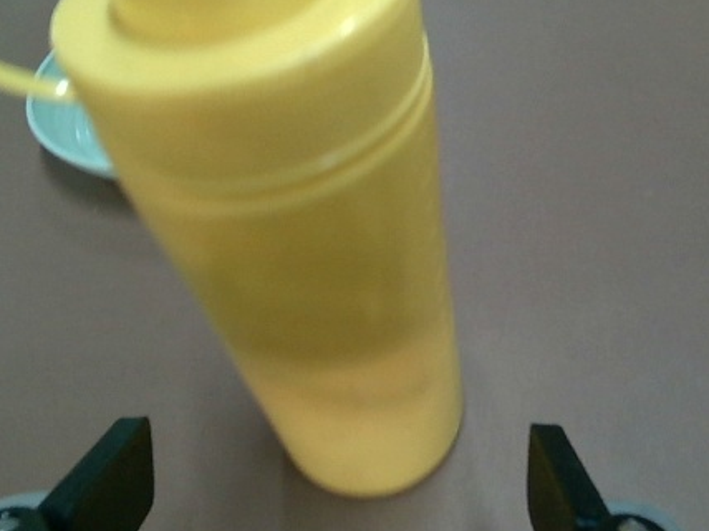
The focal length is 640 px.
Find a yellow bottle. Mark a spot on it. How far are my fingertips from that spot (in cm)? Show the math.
Where the fingertips would meet: pixel (346, 437), depth ≈ 16.4 cm
Yellow bottle: pixel (242, 52), depth ≈ 8.7 cm
Forward = object depth − fingertip depth = 8.7 − 16.4 = -7.7 cm
Right of the fingertips ≈ -0.9 cm
Down from the fingertips ≈ -8.1 cm
Straight-line distance = √(forward² + right² + down²) = √((-7.7)² + (-0.9)² + (-8.1)²) = 11.2 cm
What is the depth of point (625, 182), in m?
0.284
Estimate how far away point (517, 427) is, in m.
0.215
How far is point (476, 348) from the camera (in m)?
0.237
